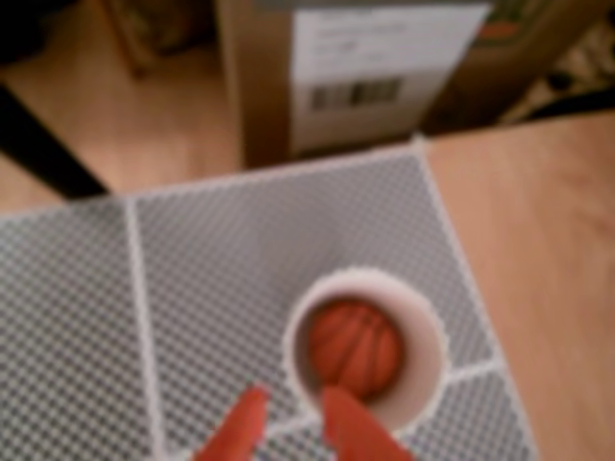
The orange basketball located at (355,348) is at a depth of 8.2 inches.
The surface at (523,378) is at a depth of 11.3 inches.
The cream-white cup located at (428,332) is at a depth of 7.7 inches.
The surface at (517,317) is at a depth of 11.9 inches.
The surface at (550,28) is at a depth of 16.0 inches.
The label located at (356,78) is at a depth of 16.3 inches.
